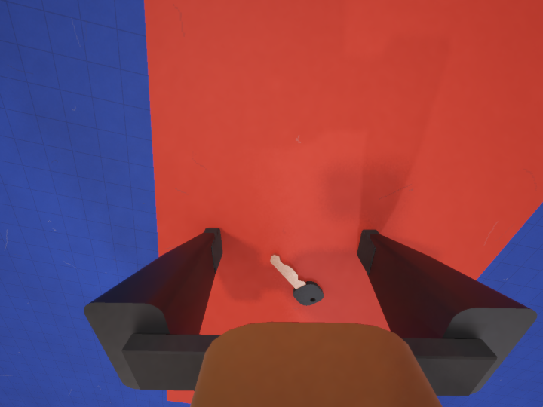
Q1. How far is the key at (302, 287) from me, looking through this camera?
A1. 14.4 centimeters

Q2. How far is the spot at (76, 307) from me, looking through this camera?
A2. 16.5 centimeters

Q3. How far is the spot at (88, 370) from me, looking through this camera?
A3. 20.6 centimeters

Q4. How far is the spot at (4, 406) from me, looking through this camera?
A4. 24.7 centimeters

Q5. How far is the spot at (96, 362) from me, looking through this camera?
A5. 19.9 centimeters

